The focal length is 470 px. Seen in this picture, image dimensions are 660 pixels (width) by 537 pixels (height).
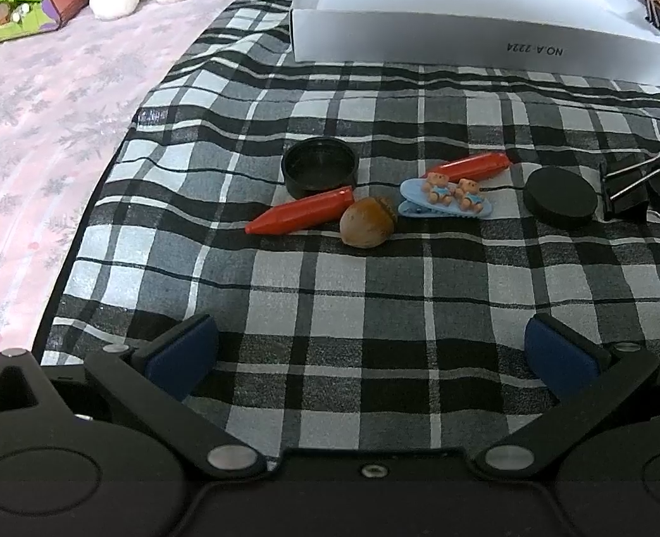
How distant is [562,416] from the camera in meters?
0.068

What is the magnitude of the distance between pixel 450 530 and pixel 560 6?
441mm

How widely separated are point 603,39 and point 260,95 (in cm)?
21.9

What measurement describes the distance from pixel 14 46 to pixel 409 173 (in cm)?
44.7

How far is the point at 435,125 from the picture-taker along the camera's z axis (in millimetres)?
226

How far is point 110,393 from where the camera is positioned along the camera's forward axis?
0.260 ft

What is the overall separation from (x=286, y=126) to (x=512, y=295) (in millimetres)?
140

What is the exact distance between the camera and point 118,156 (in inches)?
8.83

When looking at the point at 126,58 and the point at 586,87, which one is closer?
the point at 586,87

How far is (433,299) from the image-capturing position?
166 mm

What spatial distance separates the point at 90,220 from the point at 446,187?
0.516 ft

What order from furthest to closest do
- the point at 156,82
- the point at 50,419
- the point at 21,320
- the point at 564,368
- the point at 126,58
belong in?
the point at 126,58, the point at 156,82, the point at 21,320, the point at 564,368, the point at 50,419

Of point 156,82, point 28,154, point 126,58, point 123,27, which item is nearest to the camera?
point 28,154

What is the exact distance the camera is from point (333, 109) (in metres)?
0.236

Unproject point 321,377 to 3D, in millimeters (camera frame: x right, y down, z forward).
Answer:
(-3, 35, 151)

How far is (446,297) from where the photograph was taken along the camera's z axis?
0.166 meters

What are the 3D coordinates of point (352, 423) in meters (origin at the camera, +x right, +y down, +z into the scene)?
(0.006, 0.048, 0.141)

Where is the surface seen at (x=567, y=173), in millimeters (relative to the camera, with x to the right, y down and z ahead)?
(108, -41, 192)

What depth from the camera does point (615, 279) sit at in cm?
16.3

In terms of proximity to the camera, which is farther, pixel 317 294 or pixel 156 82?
pixel 156 82

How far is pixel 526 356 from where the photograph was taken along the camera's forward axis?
5.69 inches

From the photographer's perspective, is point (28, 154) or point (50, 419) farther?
point (28, 154)

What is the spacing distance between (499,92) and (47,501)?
26.8cm
